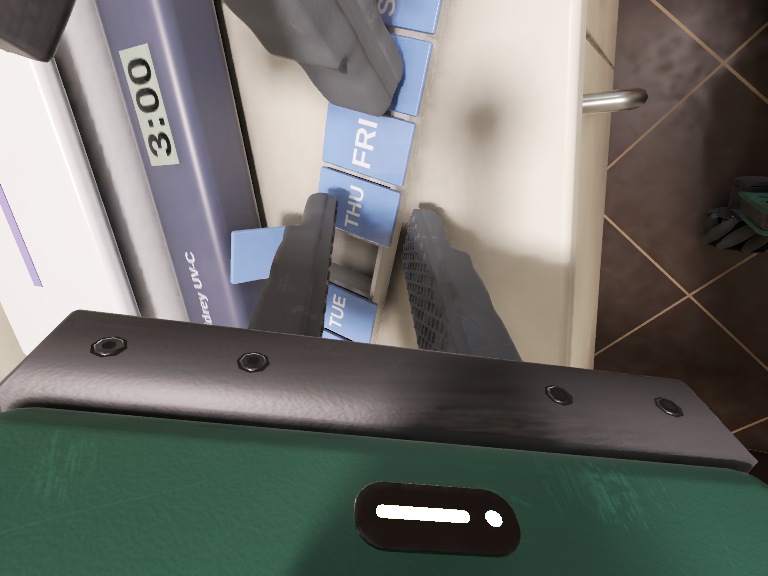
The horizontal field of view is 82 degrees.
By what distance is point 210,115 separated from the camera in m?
0.206

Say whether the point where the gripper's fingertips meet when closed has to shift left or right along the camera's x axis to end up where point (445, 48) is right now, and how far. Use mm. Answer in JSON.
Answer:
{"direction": "right", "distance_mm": 30}

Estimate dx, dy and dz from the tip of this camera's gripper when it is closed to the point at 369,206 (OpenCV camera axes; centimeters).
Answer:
(-0.1, -1.1, 0.8)

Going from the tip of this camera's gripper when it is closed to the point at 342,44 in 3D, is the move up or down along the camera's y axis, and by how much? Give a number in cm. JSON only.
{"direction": "up", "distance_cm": 4.1}

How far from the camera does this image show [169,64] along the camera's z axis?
0.190 metres

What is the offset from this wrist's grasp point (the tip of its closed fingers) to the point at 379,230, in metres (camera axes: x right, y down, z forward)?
(0.004, -0.001, 0.010)

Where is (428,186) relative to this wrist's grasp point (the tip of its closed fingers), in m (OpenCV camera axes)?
(0.025, -0.021, 0.014)

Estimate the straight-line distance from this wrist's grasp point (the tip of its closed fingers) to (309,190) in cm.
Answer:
6.1

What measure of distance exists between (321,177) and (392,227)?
0.130ft

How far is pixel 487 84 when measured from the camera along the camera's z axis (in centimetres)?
17.2

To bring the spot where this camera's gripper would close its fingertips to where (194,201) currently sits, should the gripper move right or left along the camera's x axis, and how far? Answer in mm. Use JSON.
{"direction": "left", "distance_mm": 85}

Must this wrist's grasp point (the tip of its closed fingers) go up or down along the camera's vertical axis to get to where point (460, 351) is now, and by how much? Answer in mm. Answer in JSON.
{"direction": "down", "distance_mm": 39}

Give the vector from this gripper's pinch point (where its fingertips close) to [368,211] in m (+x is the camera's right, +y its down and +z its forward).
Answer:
(-0.001, -0.009, 0.009)

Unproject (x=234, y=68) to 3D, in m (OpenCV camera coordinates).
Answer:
(-0.075, -0.110, 0.222)

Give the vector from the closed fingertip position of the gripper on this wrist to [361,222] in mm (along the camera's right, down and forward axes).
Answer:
(-4, -4, 12)

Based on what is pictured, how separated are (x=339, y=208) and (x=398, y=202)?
0.029 m

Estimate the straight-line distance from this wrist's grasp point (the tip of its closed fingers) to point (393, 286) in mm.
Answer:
50

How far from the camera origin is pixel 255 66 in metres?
0.216

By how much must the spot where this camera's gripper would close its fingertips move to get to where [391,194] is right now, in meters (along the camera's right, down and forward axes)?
(0.009, -0.014, 0.001)

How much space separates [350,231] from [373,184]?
0.082 ft
